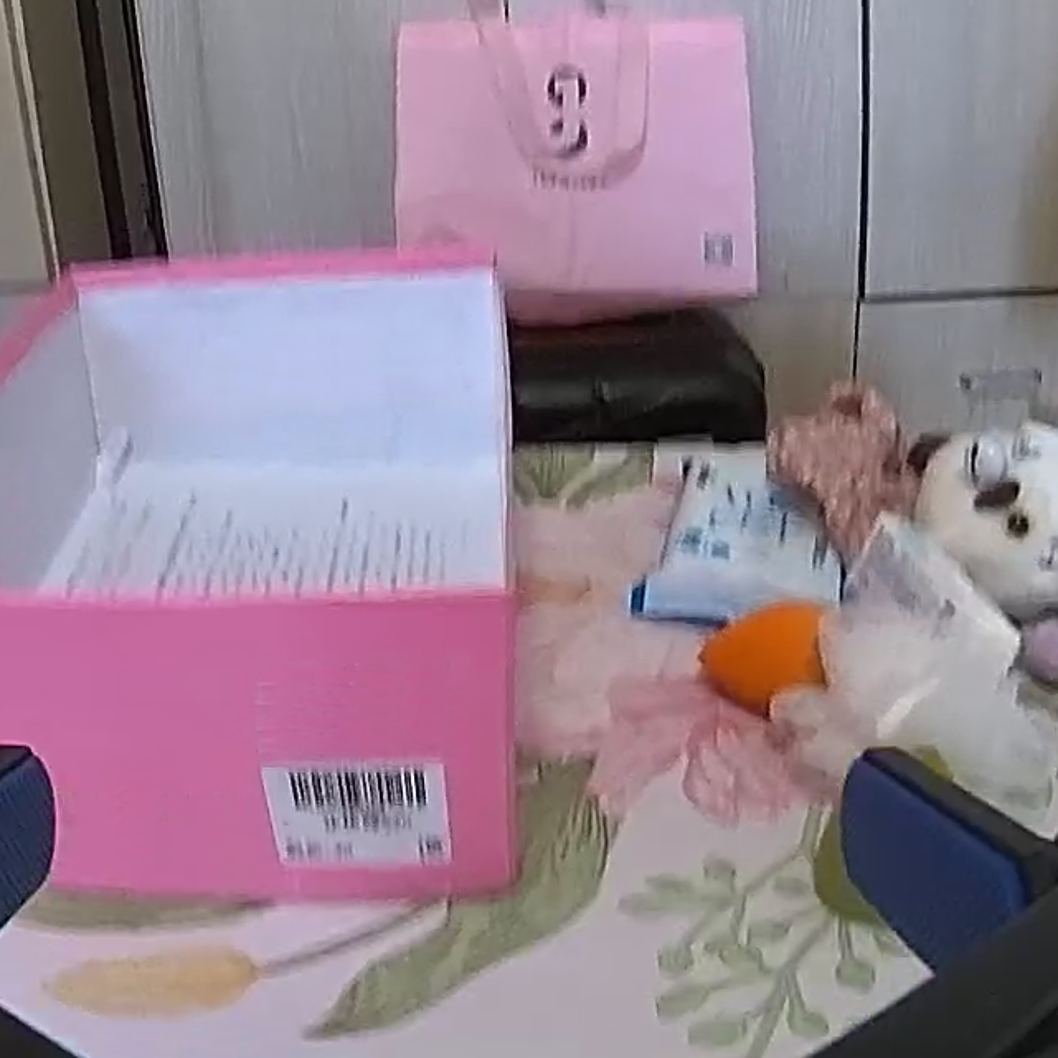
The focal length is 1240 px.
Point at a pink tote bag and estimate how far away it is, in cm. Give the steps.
Location: (576, 179)
Opposite edges: (396, 92), (746, 83)
Size in the image = √((746 - 396)² + (92 - 83)²) = 350 px
Physical size ≈ 31.2 cm
Distance from the camera = focal length × physical size / size in the image = 1240 × 31.2 / 350 = 110.5 cm
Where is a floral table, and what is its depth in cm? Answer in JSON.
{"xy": [586, 987], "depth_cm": 31.7}
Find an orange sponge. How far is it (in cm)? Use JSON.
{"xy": [769, 647], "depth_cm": 40.9}
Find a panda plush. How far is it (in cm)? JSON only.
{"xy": [1015, 509], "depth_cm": 42.8}
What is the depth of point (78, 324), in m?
0.564
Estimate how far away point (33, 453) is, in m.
0.510
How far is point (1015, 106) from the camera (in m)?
1.132
